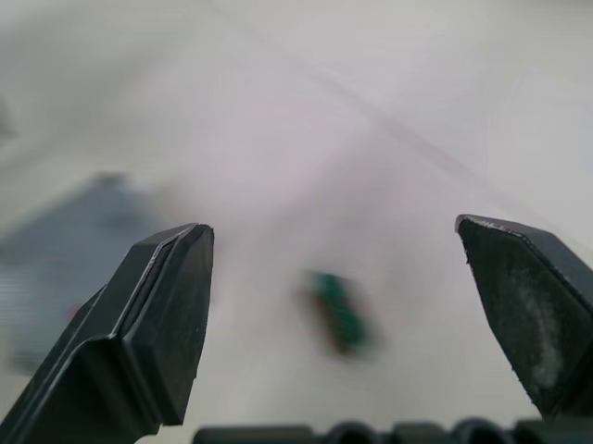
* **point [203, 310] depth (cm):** 9
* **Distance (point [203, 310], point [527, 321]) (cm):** 7
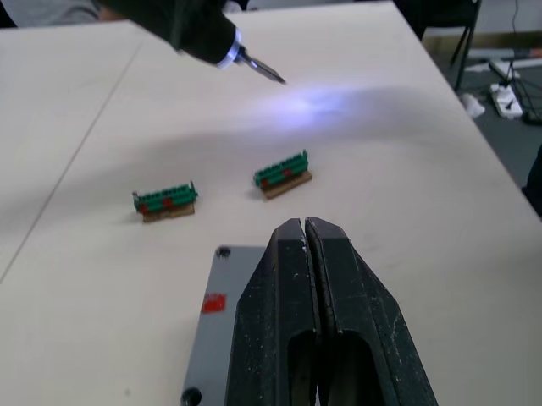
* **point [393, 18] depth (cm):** 52
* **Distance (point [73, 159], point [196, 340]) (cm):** 27
